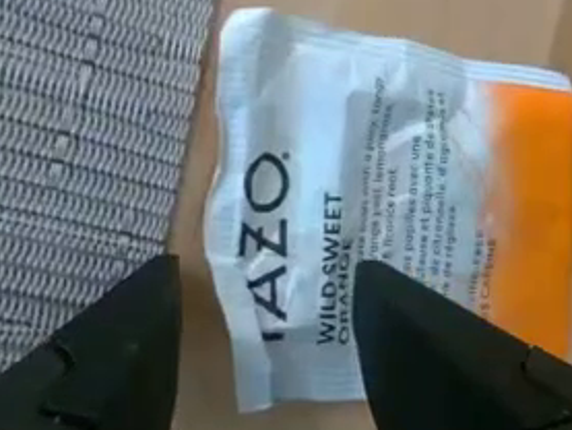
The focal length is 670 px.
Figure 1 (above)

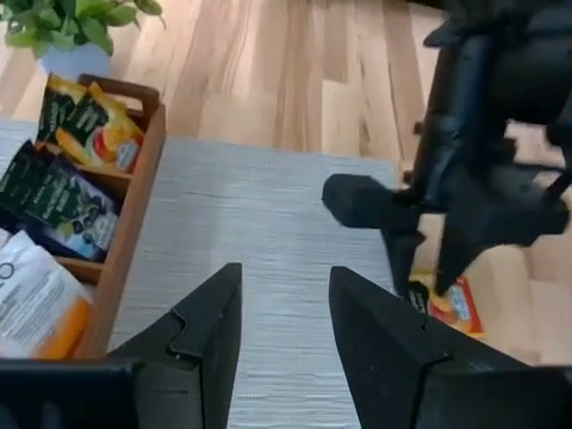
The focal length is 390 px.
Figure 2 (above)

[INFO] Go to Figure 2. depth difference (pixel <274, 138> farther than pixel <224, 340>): 34.4 centimetres
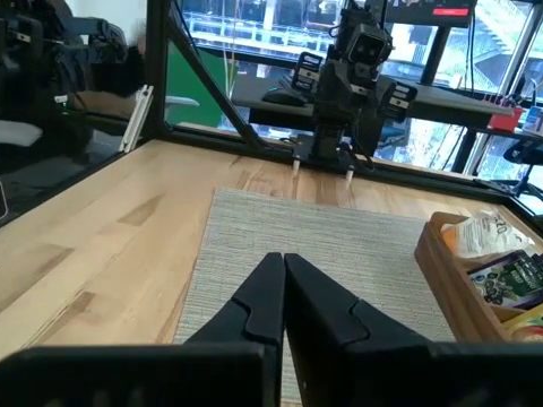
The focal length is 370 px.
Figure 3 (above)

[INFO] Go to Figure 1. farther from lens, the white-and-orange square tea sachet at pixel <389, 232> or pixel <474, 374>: The white-and-orange square tea sachet at pixel <389, 232>
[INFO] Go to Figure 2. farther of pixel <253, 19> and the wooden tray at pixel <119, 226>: Pixel <253, 19>
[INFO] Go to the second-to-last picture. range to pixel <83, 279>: 26.5 centimetres
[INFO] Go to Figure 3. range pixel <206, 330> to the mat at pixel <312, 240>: 42.1 centimetres
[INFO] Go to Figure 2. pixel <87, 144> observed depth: 29.8 centimetres
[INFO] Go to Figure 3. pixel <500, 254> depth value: 38.7 centimetres
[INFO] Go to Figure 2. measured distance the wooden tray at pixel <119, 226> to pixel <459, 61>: 26.4 centimetres
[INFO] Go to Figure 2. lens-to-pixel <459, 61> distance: 26.3 centimetres
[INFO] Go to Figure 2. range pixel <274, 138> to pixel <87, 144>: 19.0 centimetres
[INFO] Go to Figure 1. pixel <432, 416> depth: 8.1 centimetres
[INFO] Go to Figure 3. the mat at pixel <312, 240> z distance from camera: 47.7 centimetres
